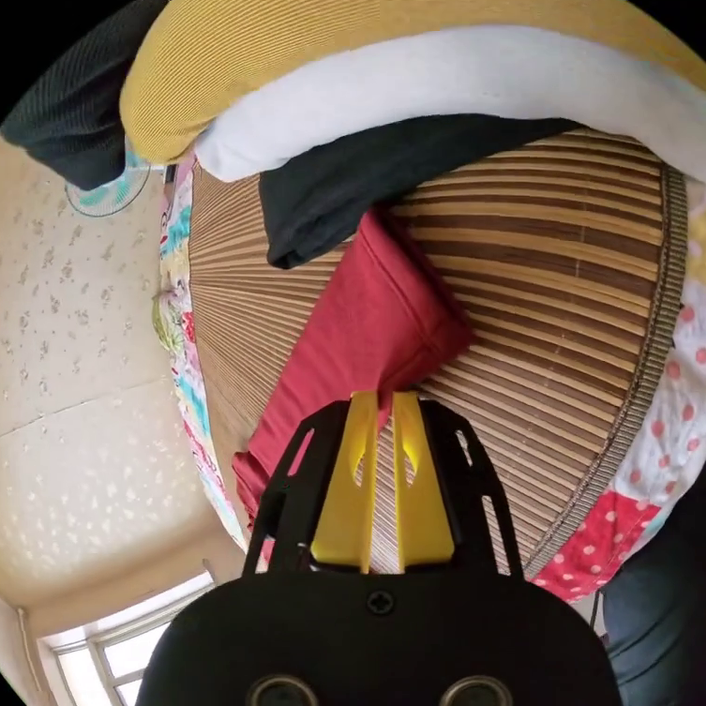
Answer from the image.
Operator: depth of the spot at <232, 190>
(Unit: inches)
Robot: 14 inches
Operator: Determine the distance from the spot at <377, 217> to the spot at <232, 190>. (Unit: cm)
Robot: 34 centimeters
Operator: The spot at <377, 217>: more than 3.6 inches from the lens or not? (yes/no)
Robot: yes
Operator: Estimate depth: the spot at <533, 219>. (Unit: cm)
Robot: 10 centimeters
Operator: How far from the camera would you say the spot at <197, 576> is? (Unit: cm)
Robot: 127 centimeters
